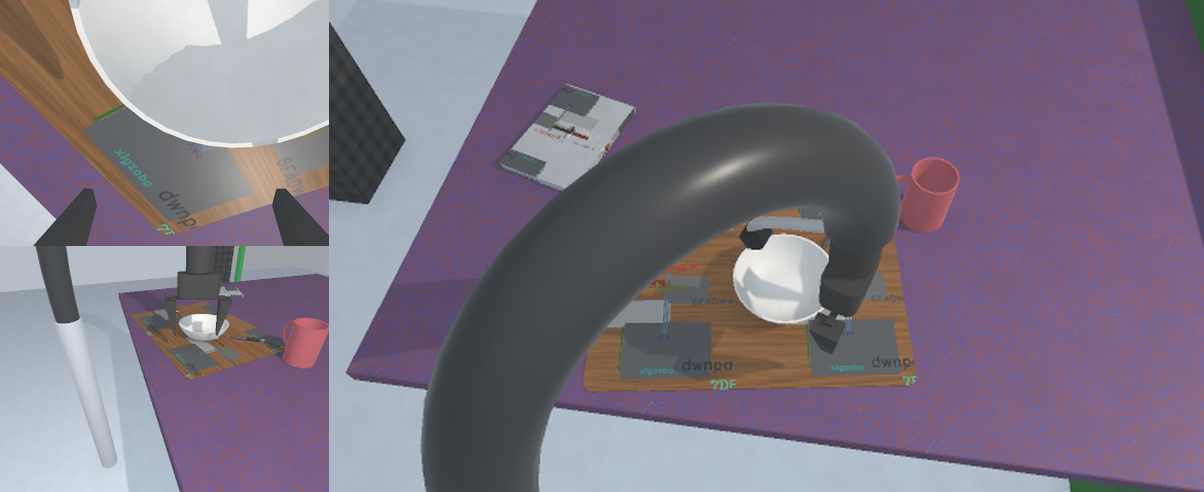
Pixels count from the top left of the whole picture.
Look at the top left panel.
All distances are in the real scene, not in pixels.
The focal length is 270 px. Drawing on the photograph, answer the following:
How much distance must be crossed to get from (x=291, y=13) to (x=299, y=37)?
13mm

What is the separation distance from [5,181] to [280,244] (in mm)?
1533

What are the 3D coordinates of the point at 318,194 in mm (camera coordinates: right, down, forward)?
(130, 61, 223)

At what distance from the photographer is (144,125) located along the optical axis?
188mm

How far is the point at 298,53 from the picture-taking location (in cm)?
14.2

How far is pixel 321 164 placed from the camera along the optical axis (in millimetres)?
201

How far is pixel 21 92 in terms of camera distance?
0.582ft

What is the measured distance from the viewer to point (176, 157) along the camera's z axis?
0.203 meters

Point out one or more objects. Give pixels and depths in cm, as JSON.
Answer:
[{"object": "bowl", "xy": [237, 40], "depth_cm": 14.6}]

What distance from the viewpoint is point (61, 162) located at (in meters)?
0.215

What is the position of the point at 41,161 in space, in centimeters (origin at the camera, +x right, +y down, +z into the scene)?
(-9.5, 3.0, 21.5)

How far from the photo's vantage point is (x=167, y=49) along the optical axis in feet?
0.476

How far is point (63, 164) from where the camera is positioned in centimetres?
21.6

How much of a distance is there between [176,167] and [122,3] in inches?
4.99
